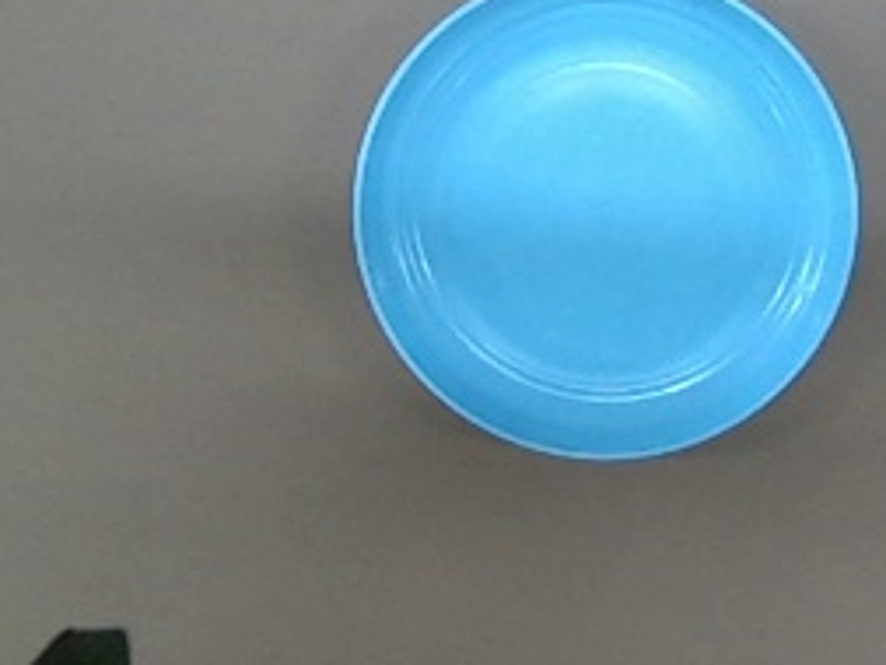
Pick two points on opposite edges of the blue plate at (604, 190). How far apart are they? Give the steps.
Physical size ≈ 19.6 cm
Opposite edges: (355, 211), (856, 211)
Size in pixels = 856 - 355 = 501 px
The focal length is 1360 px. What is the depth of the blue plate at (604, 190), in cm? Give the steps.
Depth = focal length · physical size / size in pixels = 1360 · 19.6 / 501 = 53.2 cm
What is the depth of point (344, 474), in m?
0.571
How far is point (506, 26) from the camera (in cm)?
53.3
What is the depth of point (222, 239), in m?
0.559
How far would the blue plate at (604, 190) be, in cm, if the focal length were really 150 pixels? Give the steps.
Depth = focal length · physical size / size in pixels = 150 · 19.6 / 501 = 5.9 cm
